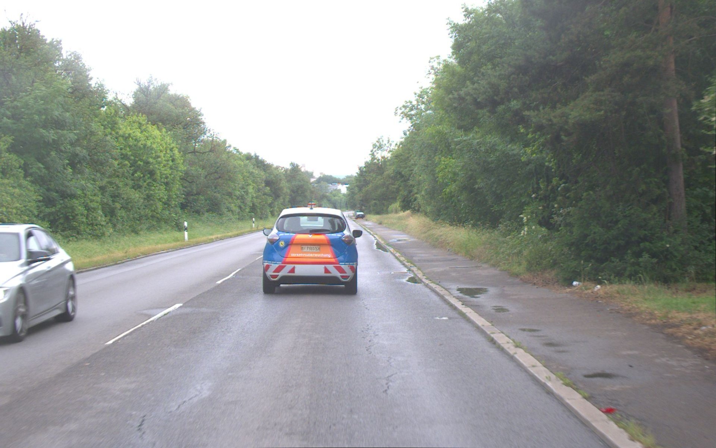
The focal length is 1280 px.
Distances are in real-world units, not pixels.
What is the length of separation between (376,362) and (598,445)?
15.1ft

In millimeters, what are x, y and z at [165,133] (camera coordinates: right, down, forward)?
(-11271, -5038, 75830)

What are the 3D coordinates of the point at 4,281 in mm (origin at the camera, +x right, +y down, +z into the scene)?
(-4253, 742, 15464)

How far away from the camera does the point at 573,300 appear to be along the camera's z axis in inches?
765

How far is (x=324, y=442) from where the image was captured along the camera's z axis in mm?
8387

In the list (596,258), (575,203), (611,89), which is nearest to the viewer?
(611,89)

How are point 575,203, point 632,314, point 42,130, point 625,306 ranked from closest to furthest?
point 632,314
point 625,306
point 575,203
point 42,130

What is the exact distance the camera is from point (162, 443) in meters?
8.35

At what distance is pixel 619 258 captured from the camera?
21.7 metres

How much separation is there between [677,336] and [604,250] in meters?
8.08

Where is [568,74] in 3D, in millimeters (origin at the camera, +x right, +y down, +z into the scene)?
(3757, -2544, 22569)

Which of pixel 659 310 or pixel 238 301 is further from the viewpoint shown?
pixel 238 301

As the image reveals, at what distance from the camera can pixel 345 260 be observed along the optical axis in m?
21.8

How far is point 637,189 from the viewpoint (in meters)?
21.7

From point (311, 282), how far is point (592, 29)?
6.27 metres

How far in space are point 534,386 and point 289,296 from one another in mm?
11262

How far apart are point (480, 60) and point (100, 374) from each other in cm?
2400

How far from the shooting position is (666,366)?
1167 cm

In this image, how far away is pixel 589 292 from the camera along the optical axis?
20.7 meters

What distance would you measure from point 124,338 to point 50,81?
41938 mm

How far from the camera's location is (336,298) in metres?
21.8

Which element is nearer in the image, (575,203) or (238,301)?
(238,301)

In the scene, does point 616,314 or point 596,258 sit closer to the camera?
point 616,314
